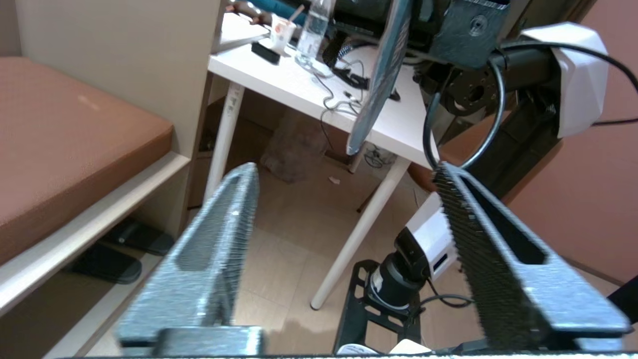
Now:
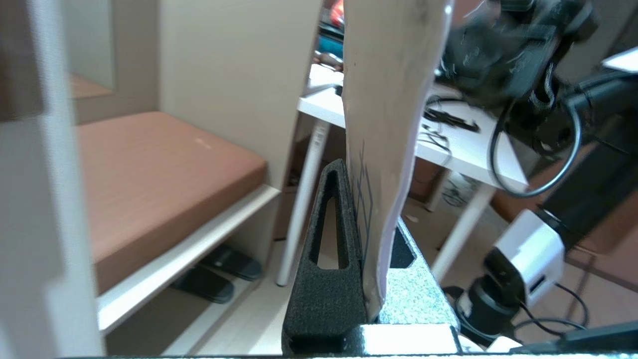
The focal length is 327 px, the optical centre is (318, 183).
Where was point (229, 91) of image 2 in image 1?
[120, 40]
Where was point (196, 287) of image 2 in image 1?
[94, 269]
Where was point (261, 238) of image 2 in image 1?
[172, 209]
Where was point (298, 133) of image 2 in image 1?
[208, 95]
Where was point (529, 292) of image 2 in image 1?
[433, 269]
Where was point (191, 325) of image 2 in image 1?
[89, 312]
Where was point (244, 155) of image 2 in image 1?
[144, 119]
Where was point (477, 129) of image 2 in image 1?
[398, 98]
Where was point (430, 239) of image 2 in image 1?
[351, 200]
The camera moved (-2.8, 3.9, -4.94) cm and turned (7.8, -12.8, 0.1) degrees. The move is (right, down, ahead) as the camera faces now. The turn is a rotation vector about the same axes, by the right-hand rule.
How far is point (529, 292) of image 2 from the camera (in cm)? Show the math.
In image 1: (433, 269)
Lens distortion: small
Without the rotation = (433, 269) rotated by (-7.8, 12.8, -0.1) degrees = (533, 332)
Shift in y = 332 − 292 = 40 px
Pixels from centre = 332 − 183 = 149 px
Depth = (focal length × move down − pixels from centre × move ahead) ÷ shift = (327 × 3.9 − 149 × (-4.94)) ÷ 40 = (1275.3 − (-736.06)) ÷ 40 = 2011.36 ÷ 40 = 50.3 cm
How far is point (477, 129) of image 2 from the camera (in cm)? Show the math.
In image 1: (398, 98)
Lens distortion: small
Without the rotation = (398, 98) rotated by (-7.8, 12.8, -0.1) degrees = (478, 139)
Shift in y = 139 − 129 = 10 px
Pixels from centre = 139 − 183 = -44 px
Depth = (focal length × move down − pixels from centre × move ahead) ÷ shift = (327 × 3.9 − (-44) × (-4.94)) ÷ 10 = (1275.3 − 217.36) ÷ 10 = 1057.94 ÷ 10 = 105.8 cm
